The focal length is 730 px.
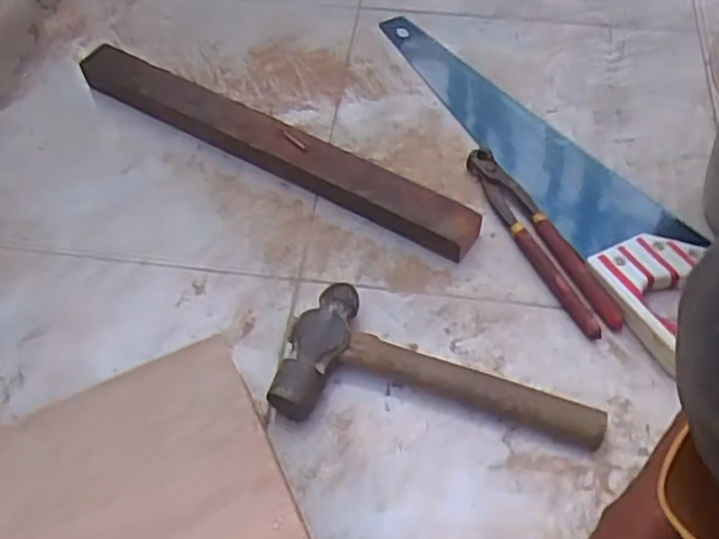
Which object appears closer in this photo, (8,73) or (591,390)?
(591,390)

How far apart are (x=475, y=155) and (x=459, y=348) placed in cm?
21.2

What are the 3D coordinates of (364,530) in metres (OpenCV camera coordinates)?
(0.004, 0.191, 0.534)

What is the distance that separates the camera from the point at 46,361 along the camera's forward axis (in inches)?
24.56

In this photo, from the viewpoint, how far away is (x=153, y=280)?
2.178ft

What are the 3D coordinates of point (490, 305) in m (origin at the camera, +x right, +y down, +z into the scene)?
(0.116, 0.032, 0.643)

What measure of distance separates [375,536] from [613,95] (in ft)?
1.750

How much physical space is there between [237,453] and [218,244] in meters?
0.250

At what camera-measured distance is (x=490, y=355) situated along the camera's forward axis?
24.30 inches

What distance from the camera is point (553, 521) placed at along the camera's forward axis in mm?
539

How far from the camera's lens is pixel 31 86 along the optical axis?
0.805 m

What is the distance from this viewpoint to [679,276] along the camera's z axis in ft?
2.101

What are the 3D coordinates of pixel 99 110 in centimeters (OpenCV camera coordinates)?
(-28.1, -17.2, 78.6)

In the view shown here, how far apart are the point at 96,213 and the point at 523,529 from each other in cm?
48.3

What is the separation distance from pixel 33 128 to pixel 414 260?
1.419 feet

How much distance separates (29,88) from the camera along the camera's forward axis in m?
0.803

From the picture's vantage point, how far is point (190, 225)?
698mm

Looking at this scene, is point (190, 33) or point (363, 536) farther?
point (190, 33)

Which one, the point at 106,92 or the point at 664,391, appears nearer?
the point at 664,391

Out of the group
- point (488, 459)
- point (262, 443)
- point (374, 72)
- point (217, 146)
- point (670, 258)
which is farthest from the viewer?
point (374, 72)

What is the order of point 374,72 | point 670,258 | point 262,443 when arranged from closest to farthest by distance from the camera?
point 262,443 < point 670,258 < point 374,72

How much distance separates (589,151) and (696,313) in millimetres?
548

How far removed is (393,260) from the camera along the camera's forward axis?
0.672m
